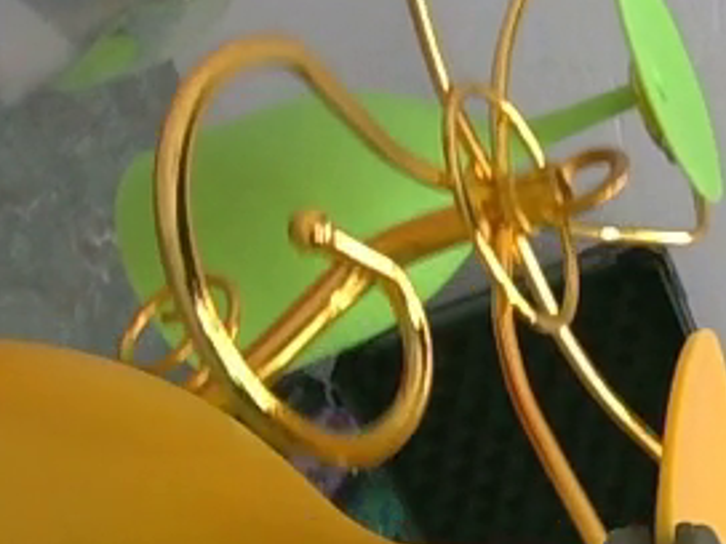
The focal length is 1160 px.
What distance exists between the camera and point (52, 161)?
653mm

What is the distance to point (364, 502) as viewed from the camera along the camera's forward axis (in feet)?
2.212

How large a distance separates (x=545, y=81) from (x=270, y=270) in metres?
0.423

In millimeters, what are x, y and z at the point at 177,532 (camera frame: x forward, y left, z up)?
(173, 25, -37)

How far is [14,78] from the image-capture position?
348mm

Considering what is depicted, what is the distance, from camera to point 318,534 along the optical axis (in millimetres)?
170

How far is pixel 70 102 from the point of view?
26.92 inches

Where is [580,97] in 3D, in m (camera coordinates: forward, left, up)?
(0.731, -0.136, 0.110)

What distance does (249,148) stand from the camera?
37.3cm

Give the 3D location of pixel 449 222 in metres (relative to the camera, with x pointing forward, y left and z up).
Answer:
(0.259, -0.019, 0.011)

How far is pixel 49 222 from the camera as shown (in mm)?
637

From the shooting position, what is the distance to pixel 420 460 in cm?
72.0

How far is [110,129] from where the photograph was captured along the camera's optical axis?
705mm
